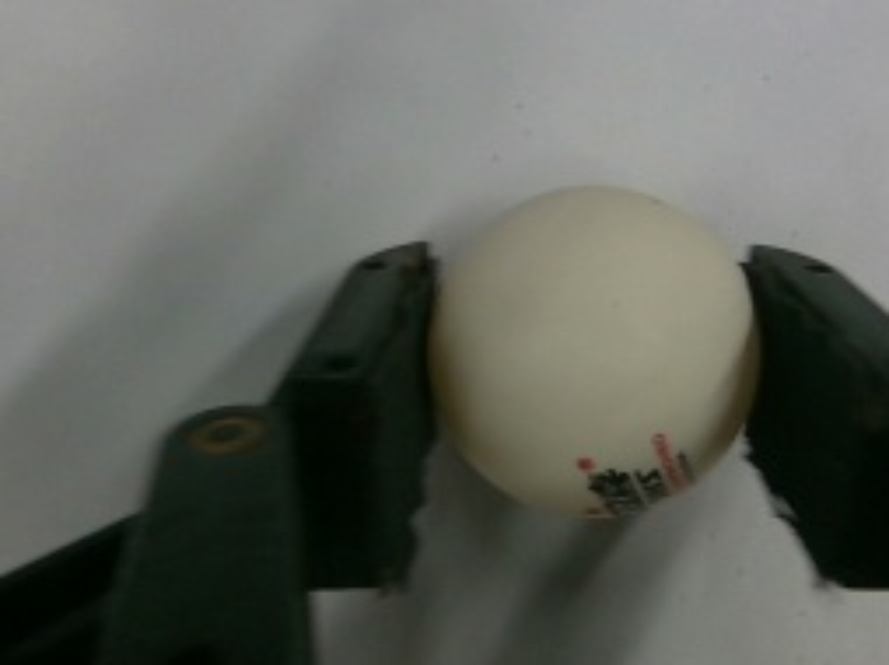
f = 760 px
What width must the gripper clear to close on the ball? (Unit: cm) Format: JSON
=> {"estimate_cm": 3.5}
